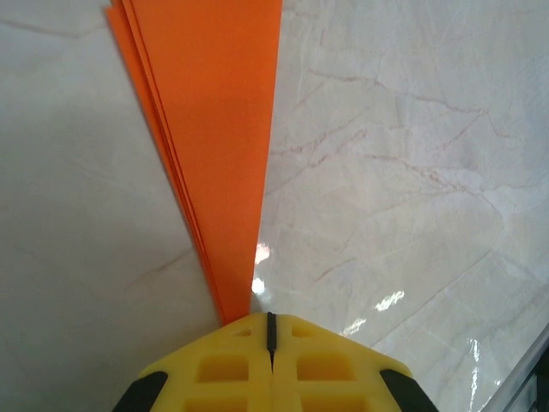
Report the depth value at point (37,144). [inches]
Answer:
2.4
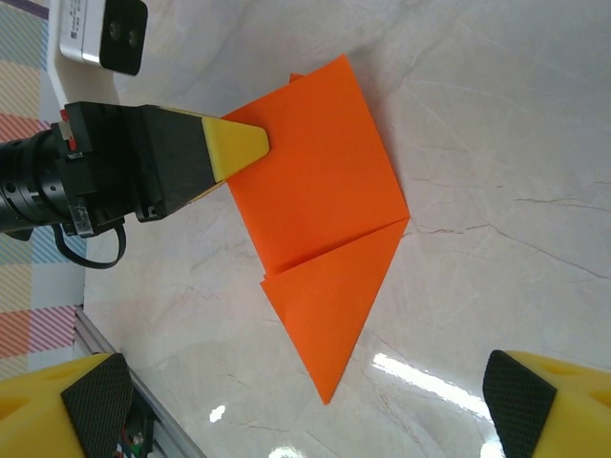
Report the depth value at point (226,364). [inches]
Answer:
12.9
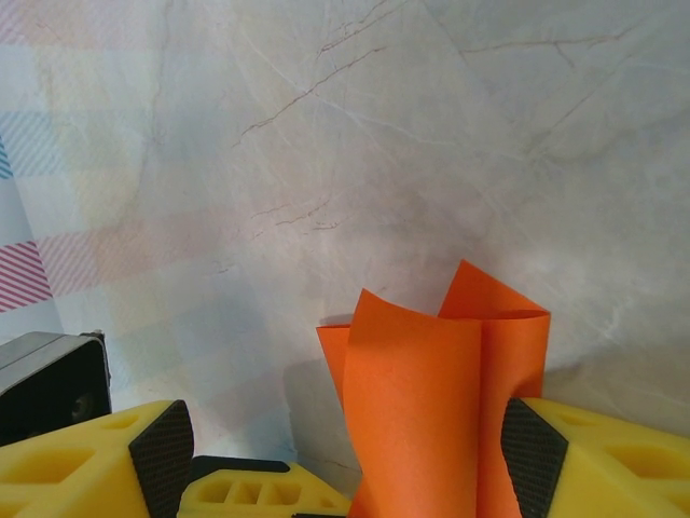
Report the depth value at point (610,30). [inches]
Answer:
2.5
